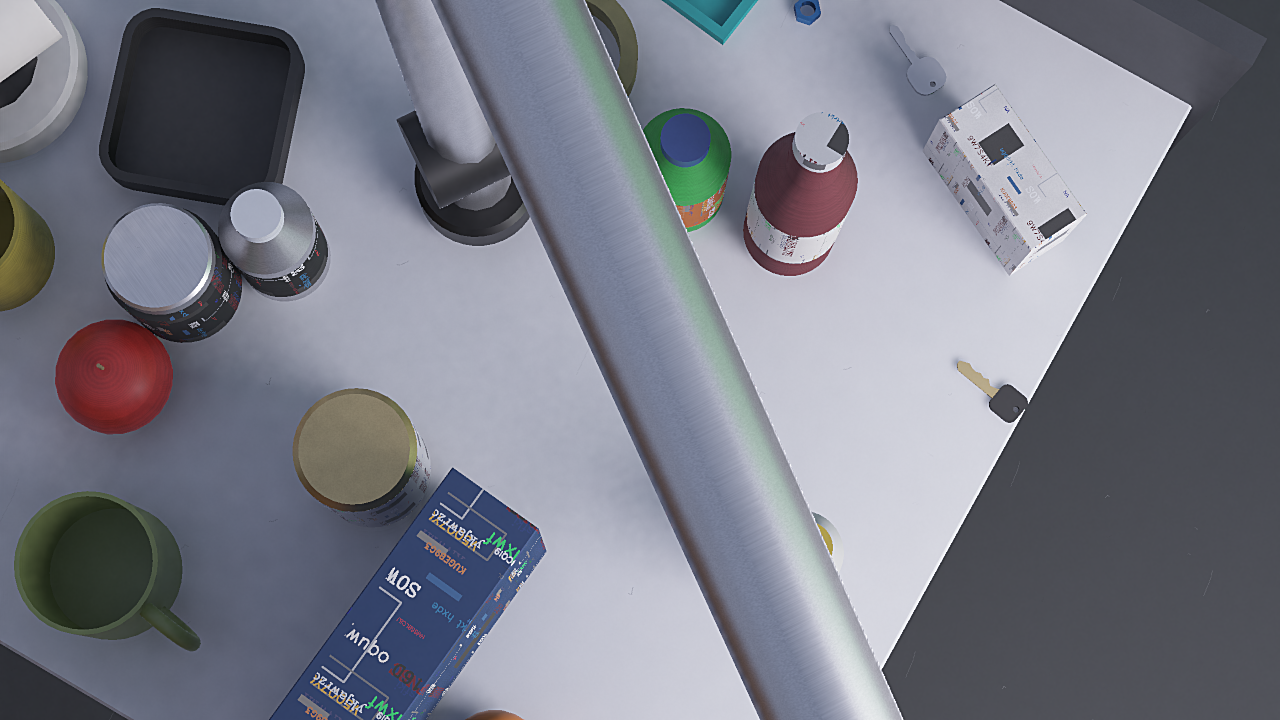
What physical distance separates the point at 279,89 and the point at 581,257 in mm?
779

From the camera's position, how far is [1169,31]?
138.5cm

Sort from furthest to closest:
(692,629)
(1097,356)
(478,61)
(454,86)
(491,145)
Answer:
(1097,356) → (692,629) → (491,145) → (454,86) → (478,61)

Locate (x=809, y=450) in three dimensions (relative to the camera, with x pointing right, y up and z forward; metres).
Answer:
(0.109, -0.058, 1.432)

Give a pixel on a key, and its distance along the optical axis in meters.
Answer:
(998,396), 1.436 meters

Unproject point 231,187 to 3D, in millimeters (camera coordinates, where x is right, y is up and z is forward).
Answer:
(-266, 112, 1453)

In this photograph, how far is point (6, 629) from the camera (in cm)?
140.7

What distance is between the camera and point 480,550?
1254 mm

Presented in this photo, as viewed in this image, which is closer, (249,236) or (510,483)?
(249,236)

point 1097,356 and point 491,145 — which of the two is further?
point 1097,356

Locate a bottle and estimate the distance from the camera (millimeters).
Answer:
[274,241], 1340 millimeters

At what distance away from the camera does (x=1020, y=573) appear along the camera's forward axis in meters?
2.07

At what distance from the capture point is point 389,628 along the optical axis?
1.25 meters

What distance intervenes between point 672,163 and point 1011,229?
0.22m

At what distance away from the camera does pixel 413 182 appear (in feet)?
4.78

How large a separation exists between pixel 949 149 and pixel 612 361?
27.90 inches

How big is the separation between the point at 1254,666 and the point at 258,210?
3.760 feet

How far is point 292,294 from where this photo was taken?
1.43 meters

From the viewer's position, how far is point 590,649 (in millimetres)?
1409
